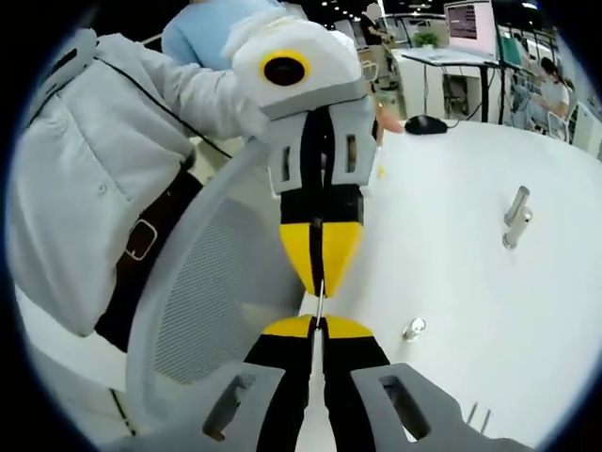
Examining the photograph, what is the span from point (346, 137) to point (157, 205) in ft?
0.676

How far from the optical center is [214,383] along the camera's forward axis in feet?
0.138

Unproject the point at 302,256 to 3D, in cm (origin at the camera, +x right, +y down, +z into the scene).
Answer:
(-0.5, 1.7, 12.1)

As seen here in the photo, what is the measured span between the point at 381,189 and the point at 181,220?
12.00 inches

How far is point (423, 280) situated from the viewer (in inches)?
8.18

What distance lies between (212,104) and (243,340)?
1.088 feet

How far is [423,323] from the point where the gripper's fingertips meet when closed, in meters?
0.089

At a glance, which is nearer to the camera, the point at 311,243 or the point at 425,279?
the point at 311,243

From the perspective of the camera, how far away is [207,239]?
0.227 m

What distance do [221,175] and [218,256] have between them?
10.7 centimetres

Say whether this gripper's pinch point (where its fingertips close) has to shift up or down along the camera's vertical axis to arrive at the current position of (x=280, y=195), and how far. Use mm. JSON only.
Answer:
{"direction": "up", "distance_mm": 85}

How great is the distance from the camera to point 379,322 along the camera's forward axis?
19.9 cm

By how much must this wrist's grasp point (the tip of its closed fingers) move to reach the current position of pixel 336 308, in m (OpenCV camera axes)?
(0.027, 0.035, 0.103)

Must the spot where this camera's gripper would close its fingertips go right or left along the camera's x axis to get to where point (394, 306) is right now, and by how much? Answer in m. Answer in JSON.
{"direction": "right", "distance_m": 0.092}

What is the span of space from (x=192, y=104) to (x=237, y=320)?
1.049 feet

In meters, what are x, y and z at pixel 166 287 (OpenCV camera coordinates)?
(-0.166, 0.067, 0.177)

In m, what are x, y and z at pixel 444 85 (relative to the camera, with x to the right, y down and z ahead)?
(1.363, -1.475, 1.277)

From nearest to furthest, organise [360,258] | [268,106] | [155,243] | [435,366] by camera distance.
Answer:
[268,106] < [435,366] < [155,243] < [360,258]

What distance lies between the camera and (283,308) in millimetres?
294

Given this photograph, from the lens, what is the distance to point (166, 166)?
183mm

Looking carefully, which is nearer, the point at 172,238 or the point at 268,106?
the point at 268,106

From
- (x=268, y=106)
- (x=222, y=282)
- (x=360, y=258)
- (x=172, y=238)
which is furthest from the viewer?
(x=360, y=258)

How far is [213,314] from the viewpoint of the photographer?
0.214 m

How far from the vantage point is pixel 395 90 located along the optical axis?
7.315 feet

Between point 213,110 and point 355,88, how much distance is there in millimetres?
226

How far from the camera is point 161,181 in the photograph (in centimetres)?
17.6
